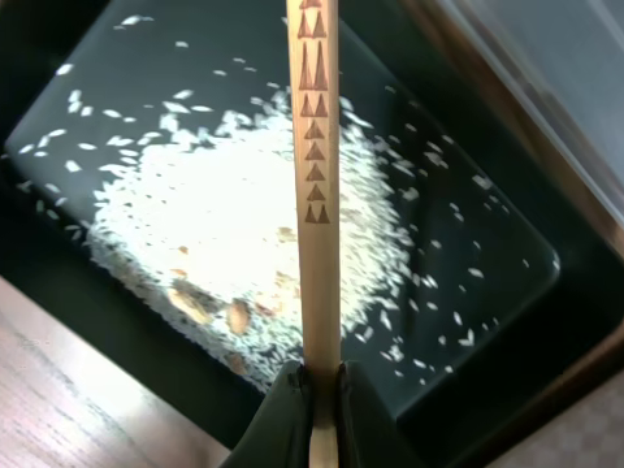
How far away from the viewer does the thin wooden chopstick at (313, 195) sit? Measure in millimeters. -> 78mm
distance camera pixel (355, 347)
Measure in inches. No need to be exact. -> 9in
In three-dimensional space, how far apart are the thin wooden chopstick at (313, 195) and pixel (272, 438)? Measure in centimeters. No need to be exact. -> 4cm
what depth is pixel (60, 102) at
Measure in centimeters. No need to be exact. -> 20cm
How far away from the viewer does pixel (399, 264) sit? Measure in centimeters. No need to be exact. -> 22cm
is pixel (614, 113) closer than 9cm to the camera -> nope
